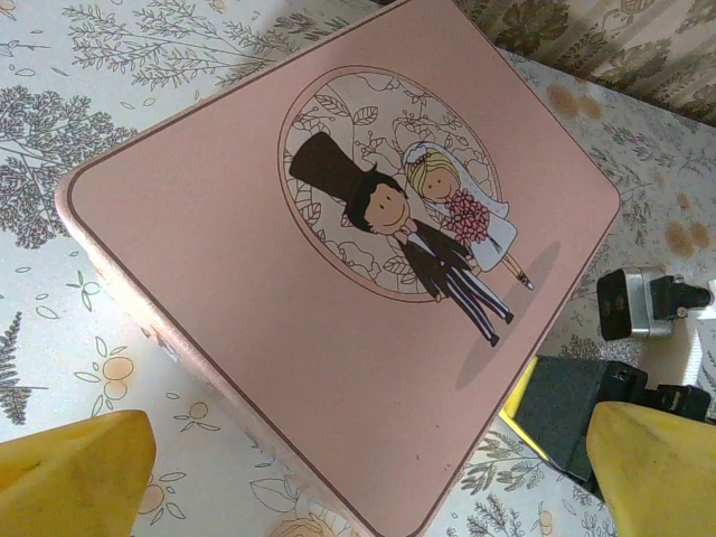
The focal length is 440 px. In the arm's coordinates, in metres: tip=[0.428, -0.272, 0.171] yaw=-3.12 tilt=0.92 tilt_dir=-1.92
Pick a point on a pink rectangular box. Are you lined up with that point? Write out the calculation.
Pink rectangular box: at (354, 239)
Where the gripper would land if it went straight down: (288, 434)
Gap right in the picture ≈ 0.023 m
Gap up in the picture ≈ 0.076 m
Picture right, in the arm's axes = (cos(yaw), sin(yaw)) = (cos(-3.12), sin(-3.12)) = (-1.000, -0.022)
Picture up, in the arm's axes = (-sin(yaw), cos(yaw)) = (0.022, -1.000)
Move = gap right · picture right + gap up · picture up = 0.023 · (-1.000, -0.022) + 0.076 · (0.022, -1.000) = (-0.021, -0.077) m
Target = tip + move = (0.428, -0.272) + (-0.021, -0.077) = (0.407, -0.349) m
Length of the move = √((-0.021)² + (-0.077)²) = 0.080 m
Lined up (within 0.02 m)? 0.080 ≥ 0.02, so no
